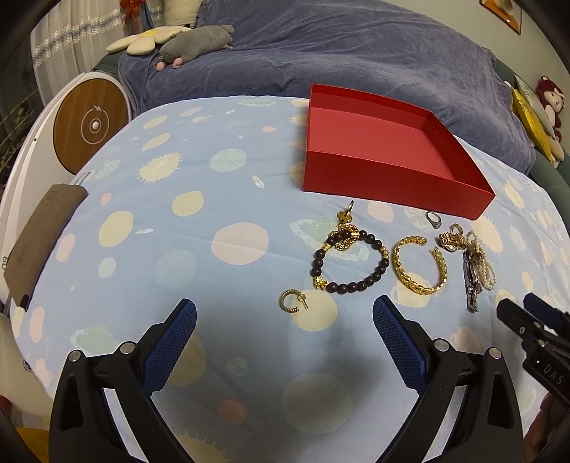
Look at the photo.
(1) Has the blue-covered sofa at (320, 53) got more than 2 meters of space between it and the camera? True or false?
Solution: False
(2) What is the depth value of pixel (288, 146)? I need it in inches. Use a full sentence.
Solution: Looking through the camera, pixel (288, 146) is about 10.8 inches away.
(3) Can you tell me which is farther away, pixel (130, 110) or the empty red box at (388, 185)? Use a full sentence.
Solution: Measured from the camera, the farther of pixel (130, 110) and the empty red box at (388, 185) is pixel (130, 110).
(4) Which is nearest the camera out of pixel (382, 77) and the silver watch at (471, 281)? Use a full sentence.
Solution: In the depth comparison of pixel (382, 77) and the silver watch at (471, 281), the closer one is the silver watch at (471, 281).
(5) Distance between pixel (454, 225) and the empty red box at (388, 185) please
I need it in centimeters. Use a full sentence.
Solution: The empty red box at (388, 185) lies at a distance from pixel (454, 225) of about 10.3 centimeters.
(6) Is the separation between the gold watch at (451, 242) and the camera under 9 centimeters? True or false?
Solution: False
